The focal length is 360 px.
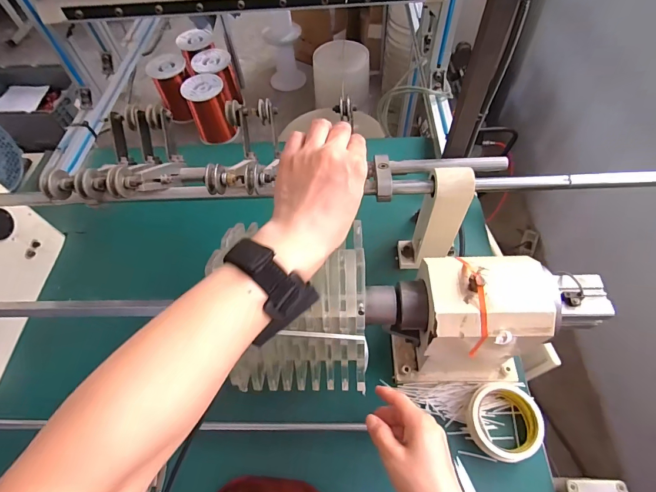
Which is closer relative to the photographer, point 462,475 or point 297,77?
point 462,475

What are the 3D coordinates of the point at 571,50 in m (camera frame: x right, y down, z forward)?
(0.982, -0.787, 1.445)

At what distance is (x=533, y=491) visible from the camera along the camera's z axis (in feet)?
1.608

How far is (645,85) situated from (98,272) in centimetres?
165.6

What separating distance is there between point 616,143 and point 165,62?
221.9cm

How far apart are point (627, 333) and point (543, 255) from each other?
1.448 ft

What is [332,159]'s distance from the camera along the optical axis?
0.279 metres

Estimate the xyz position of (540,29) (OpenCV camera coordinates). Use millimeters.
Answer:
(938, -958, 1584)

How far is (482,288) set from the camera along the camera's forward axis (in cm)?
39.4

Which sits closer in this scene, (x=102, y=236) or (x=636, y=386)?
(x=102, y=236)

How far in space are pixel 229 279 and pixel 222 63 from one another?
2154 mm

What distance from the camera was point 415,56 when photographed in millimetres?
1042

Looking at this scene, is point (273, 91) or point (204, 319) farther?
point (273, 91)

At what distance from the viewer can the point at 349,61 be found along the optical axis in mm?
1795

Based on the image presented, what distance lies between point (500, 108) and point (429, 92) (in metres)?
1.326

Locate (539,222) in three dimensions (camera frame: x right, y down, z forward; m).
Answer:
(0.948, -0.104, 1.604)

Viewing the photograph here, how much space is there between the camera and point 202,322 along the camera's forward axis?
0.733ft

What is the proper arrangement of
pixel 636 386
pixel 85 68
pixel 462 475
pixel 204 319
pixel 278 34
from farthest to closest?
pixel 278 34 > pixel 636 386 > pixel 85 68 > pixel 462 475 > pixel 204 319

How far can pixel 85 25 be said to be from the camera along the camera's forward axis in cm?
93.4

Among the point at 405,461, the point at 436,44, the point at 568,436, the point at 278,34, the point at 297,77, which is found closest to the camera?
the point at 405,461

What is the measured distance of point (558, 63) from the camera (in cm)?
152.1

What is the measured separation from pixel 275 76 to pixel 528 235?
1849mm

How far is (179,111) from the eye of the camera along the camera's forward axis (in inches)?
85.99
